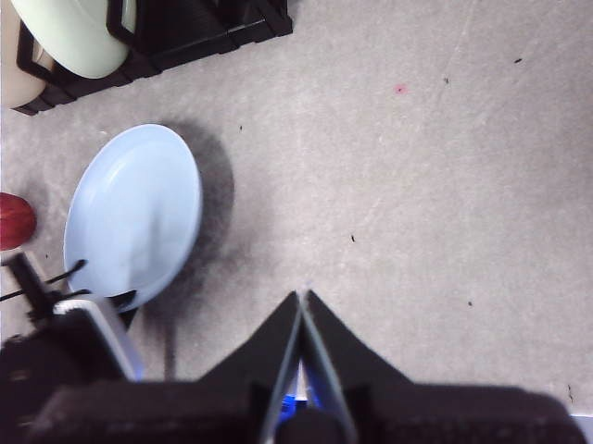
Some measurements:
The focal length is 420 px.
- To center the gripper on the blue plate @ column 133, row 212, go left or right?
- left
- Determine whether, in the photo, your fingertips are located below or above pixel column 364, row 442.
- above
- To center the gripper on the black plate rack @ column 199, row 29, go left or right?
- left
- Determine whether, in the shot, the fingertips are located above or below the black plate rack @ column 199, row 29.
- below
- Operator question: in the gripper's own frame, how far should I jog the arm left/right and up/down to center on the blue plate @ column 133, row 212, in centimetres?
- left: 18.6 centimetres / down: 8.6 centimetres
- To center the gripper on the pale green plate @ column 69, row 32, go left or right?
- left
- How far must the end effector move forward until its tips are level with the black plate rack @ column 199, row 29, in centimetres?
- approx. 37.6 centimetres
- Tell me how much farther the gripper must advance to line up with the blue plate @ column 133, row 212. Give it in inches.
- approx. 12.5 inches
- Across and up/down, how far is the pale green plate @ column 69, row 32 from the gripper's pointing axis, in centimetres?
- left: 20.4 centimetres / up: 9.4 centimetres
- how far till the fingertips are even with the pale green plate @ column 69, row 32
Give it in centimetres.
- approx. 28.7 centimetres
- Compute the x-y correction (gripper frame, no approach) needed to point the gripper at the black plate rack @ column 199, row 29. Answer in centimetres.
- left: 11.0 centimetres / up: 10.1 centimetres
